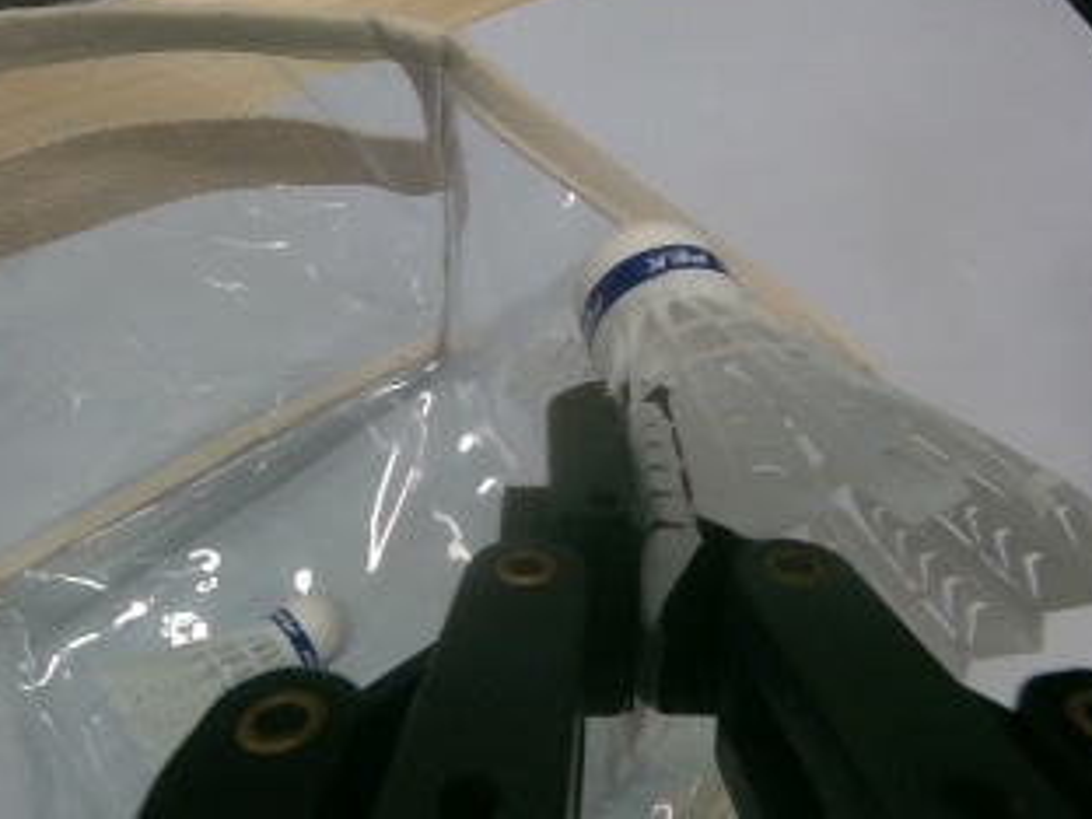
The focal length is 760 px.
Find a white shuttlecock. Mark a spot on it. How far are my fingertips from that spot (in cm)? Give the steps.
Where the fingertips would meet: pixel (608, 449), depth ≈ 11.4 cm
White shuttlecock: pixel (162, 687), depth ≈ 29.0 cm
Ahead = object depth - fingertip depth = 29.0 - 11.4 = 17.6 cm
Right of the fingertips ≈ -15.6 cm
Down from the fingertips ≈ 10.3 cm
Distance = sqrt(ahead^2 + right^2 + down^2) = sqrt(17.6^2 + (-15.6)^2 + 10.3^2) = 25.7 cm
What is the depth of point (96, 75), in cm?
35.8
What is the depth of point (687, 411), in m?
0.101
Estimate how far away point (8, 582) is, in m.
0.289
